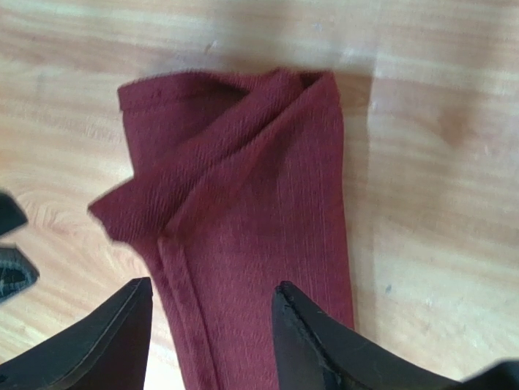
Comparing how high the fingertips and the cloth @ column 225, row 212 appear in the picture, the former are lower.
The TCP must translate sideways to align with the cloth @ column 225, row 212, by 0.006 metres right.
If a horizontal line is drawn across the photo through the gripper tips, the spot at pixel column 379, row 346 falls below it.
